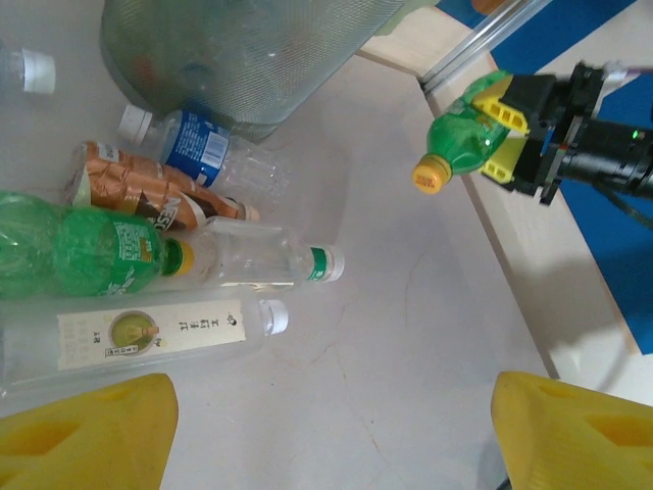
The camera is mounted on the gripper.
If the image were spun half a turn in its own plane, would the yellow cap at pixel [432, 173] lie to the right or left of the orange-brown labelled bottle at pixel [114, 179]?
left
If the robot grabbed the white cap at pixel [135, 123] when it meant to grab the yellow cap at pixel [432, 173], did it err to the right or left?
left
